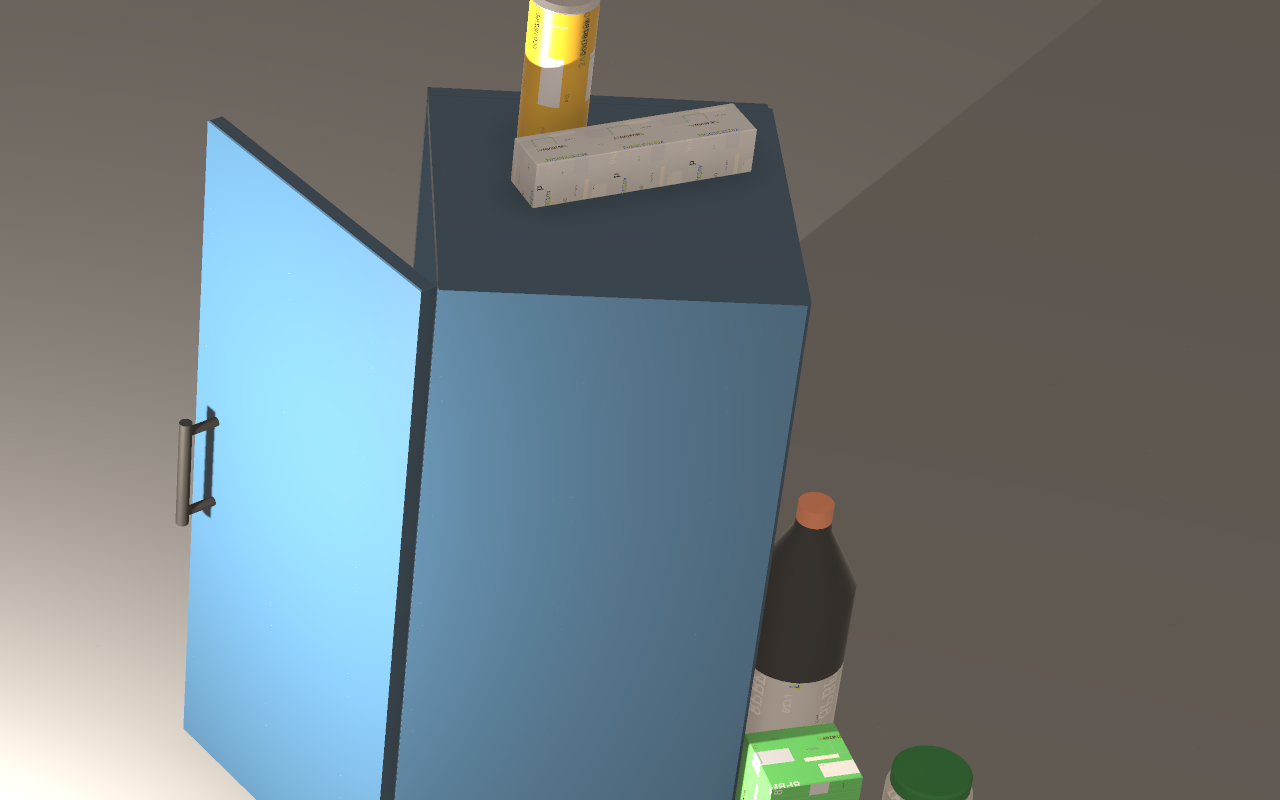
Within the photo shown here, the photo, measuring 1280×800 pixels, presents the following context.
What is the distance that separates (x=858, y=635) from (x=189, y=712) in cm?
63.2

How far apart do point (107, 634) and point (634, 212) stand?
0.768m

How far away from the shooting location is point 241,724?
3.112 metres

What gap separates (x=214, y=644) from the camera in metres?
3.105

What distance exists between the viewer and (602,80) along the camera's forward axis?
4.184 meters

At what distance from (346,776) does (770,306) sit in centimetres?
57.4

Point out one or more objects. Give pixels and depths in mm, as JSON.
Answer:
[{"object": "box", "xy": [632, 155], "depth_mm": 2803}]

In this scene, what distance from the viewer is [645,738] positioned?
2.951 m

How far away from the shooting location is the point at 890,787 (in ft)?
10.166

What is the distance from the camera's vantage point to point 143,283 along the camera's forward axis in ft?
12.324

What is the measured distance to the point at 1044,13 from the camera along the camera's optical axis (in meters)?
4.419

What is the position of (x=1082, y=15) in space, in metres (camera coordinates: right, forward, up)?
(0.530, 4.425, 0.460)

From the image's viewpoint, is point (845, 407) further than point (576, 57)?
Yes

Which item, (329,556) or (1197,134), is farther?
(1197,134)

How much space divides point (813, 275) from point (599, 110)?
3.299 ft

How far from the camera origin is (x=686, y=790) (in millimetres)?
2986

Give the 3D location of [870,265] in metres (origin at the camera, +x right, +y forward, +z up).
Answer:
(0.245, 3.924, 0.143)

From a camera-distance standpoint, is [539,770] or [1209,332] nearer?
[539,770]
